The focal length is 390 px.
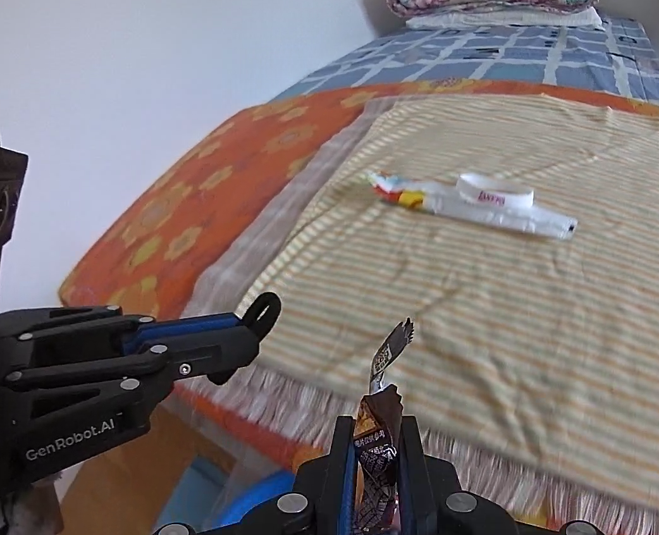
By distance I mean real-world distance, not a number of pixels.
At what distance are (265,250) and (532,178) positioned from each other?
0.891ft

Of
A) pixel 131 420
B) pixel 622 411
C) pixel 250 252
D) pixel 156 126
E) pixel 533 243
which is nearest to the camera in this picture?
pixel 131 420

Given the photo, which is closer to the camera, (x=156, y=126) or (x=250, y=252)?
(x=250, y=252)

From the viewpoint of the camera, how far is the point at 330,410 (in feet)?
0.807

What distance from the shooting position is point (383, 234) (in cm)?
34.1

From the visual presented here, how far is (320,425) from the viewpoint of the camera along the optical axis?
0.242m

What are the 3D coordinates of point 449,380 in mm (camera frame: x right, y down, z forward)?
(74, 69, 224)

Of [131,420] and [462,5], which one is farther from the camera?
[462,5]

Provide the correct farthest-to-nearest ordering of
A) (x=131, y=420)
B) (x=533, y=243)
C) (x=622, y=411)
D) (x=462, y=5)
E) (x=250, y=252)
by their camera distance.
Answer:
(x=462, y=5) > (x=250, y=252) > (x=533, y=243) > (x=622, y=411) > (x=131, y=420)

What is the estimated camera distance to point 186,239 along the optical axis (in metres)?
0.517

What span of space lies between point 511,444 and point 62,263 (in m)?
0.855

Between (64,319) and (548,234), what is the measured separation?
1.064ft

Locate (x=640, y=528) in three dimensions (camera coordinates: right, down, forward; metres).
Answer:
(0.163, 0.133, 0.119)

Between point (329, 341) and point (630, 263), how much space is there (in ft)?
0.785

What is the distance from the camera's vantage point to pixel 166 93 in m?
0.807

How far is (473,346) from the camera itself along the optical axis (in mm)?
231

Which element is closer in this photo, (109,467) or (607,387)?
(607,387)

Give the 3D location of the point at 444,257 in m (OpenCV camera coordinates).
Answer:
(0.090, -0.009, 0.297)

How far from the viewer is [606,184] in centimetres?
29.4

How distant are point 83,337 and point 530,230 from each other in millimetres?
302

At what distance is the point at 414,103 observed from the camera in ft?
1.720

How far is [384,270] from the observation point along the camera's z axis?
311 millimetres

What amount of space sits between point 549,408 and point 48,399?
0.238 m
